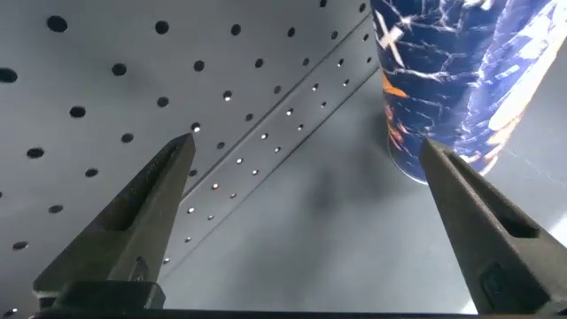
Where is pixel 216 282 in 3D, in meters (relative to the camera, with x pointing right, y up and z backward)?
(-0.049, -0.089, -0.214)

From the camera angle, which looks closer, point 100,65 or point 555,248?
point 555,248

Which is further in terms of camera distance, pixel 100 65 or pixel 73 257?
pixel 100 65

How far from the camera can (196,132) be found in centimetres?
16.1

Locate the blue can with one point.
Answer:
(461, 72)

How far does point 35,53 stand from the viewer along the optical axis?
3.78 inches

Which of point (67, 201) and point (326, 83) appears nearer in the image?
point (67, 201)

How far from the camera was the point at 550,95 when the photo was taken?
0.593 ft

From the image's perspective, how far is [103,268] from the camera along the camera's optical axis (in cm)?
6.7

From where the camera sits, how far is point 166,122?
14.6 cm

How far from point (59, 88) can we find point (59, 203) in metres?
0.060

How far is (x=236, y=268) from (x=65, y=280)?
0.158m

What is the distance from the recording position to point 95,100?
118 mm

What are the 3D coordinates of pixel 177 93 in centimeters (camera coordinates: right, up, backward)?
(-5.1, 3.4, -14.0)

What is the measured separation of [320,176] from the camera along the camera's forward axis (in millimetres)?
219

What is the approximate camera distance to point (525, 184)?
16.7 centimetres

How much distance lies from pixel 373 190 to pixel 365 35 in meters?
0.108

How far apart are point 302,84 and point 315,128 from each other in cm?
4.9
